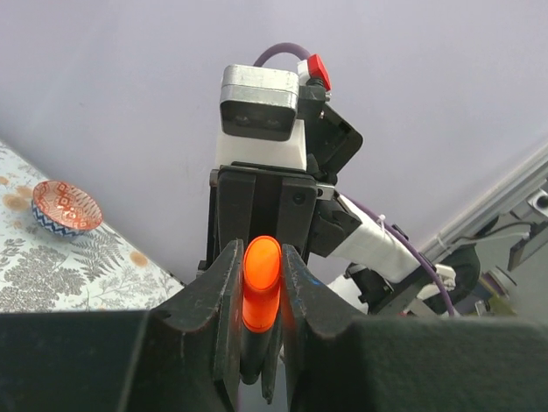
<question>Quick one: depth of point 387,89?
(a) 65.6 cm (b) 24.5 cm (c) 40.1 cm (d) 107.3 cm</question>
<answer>a</answer>
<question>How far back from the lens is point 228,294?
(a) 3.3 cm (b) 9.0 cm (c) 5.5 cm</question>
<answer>b</answer>
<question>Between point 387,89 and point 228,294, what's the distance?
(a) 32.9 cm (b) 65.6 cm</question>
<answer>b</answer>
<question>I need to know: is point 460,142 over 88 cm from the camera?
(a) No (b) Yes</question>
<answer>a</answer>
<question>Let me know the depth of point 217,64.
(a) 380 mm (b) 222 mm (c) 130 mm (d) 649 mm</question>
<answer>d</answer>
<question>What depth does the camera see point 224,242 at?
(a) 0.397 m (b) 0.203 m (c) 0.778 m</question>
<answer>b</answer>
